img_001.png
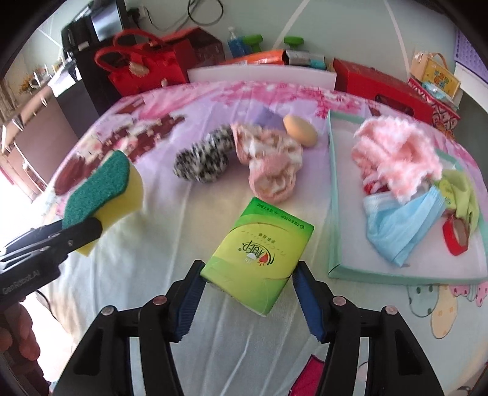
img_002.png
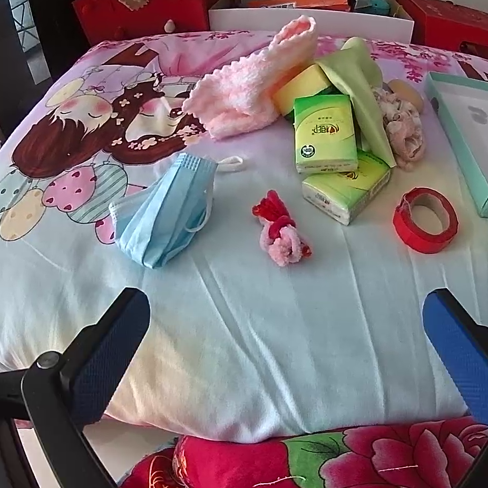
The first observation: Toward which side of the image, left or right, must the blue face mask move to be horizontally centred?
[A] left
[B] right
A
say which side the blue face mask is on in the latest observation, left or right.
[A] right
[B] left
B
